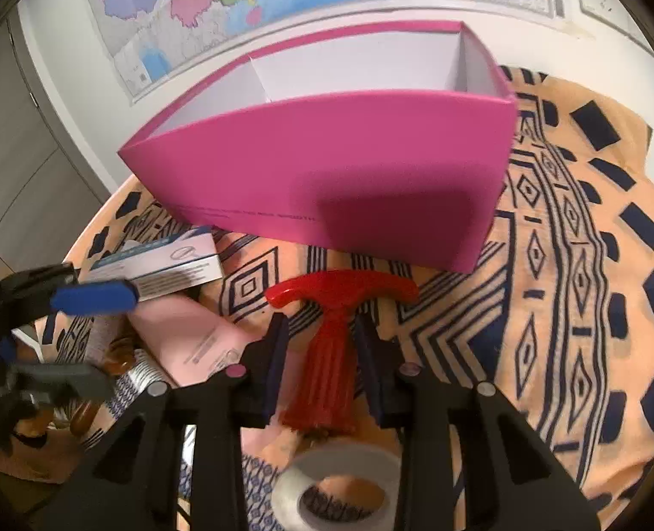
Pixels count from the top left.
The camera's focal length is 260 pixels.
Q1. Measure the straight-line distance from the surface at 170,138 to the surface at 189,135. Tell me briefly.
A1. ~2.0 cm

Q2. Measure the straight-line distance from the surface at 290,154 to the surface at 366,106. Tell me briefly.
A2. ~4.6 cm

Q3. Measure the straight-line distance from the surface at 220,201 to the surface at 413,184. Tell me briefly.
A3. ~13.3 cm

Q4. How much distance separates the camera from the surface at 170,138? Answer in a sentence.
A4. I'd estimate 12.6 cm.

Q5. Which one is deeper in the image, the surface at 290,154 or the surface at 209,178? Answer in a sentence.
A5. I think the surface at 209,178.

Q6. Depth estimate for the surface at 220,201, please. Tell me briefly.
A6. Approximately 17.2 cm.

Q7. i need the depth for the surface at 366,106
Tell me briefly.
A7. Close to 7.8 cm.

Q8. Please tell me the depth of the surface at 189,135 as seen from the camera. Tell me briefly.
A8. 11.9 cm, roughly.

